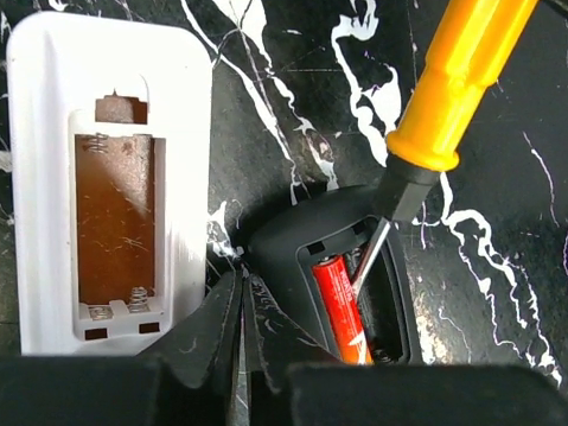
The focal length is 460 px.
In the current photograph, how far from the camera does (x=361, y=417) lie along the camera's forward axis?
0.04 m

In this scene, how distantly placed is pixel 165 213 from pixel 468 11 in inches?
3.27

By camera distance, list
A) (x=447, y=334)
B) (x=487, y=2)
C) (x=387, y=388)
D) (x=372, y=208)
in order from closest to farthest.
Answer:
(x=387, y=388) < (x=487, y=2) < (x=372, y=208) < (x=447, y=334)

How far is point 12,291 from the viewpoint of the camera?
12.0 centimetres

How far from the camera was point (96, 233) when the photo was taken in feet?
0.39

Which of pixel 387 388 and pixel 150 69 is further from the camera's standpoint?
pixel 150 69

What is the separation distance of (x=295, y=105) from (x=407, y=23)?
5.3 centimetres

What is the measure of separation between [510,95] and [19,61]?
0.598 ft

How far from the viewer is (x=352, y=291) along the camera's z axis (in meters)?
0.14

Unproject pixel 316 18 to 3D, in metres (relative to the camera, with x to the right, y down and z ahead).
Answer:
(0.010, -0.062, 0.151)

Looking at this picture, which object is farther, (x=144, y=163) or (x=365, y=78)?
(x=365, y=78)

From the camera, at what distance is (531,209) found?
21.7 centimetres

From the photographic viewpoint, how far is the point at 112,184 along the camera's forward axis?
117 millimetres

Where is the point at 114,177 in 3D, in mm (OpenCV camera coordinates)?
(-44, -9, 117)

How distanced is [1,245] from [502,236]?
0.20m

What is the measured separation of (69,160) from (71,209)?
1.2 cm

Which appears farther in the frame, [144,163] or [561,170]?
[561,170]

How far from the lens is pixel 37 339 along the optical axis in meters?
0.11

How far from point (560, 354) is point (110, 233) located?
0.24 metres

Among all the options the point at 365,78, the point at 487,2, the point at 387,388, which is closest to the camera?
the point at 387,388

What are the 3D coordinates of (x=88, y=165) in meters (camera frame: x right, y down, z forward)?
(-0.050, -0.012, 0.114)

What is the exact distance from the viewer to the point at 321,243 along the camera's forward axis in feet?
0.44

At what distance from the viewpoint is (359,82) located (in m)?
0.16
